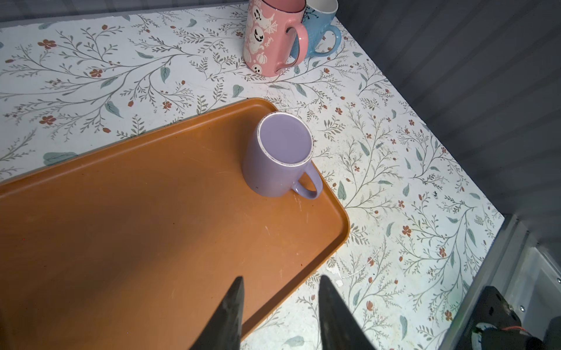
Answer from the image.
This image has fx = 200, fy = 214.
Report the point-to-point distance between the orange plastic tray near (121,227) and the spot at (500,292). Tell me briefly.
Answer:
About 24.2 inches.
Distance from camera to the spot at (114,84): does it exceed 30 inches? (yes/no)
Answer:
no
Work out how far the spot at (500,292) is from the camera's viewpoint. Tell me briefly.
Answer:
14.0 inches or so.
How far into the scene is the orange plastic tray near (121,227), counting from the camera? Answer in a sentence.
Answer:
The camera is 9.1 inches from the orange plastic tray near (121,227).
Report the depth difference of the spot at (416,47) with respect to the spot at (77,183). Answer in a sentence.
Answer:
It's 9.3 inches farther away.
